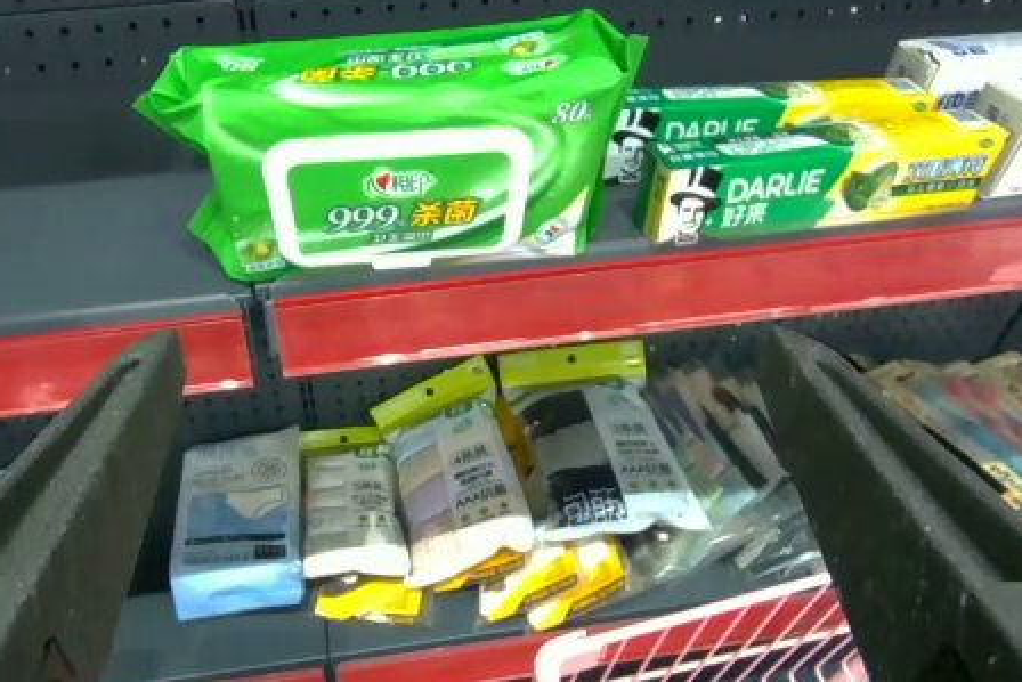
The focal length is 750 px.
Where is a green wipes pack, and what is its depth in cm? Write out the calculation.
Location: (404, 144)
Edges: (386, 34), (407, 266)
Apparent span = sqrt((407 - 386)^2 + (266 - 34)^2) = 233 px
True span: about 10.7 cm
Distance = focal length * true span / apparent span = 750 * 10.7 / 233 = 34.4 cm
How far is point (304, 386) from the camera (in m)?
0.795
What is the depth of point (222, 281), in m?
0.384
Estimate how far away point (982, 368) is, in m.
0.885
